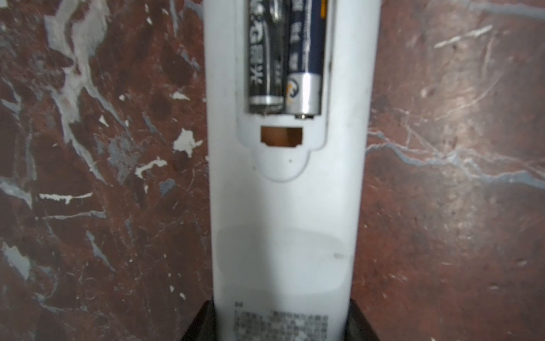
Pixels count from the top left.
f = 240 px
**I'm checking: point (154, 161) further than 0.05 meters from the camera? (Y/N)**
Y

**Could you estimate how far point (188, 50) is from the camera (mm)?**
89 millimeters

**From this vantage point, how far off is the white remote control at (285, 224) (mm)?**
71 millimeters

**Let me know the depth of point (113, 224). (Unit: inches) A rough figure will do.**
4 inches

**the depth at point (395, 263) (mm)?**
86 millimeters

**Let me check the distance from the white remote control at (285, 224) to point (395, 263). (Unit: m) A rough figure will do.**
0.05 meters

